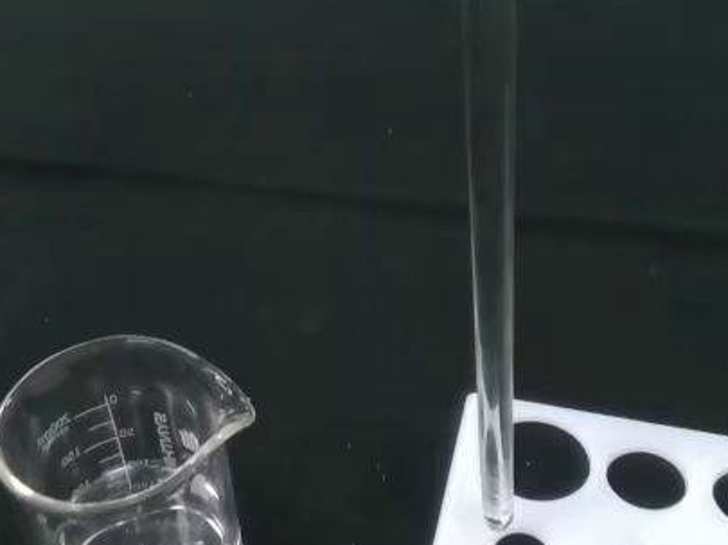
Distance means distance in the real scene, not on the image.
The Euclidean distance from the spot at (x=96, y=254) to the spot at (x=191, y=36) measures 20.8 cm.
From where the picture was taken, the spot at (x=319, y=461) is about 43.3 cm away.
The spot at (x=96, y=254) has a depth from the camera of 52.7 cm.
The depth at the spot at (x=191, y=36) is 68.0 cm.
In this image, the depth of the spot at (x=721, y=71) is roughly 63.6 cm.
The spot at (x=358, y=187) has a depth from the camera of 56.1 cm.
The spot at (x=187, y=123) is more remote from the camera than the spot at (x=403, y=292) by 10.6 cm.
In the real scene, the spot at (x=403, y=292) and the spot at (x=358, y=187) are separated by 8.1 cm, point to point.
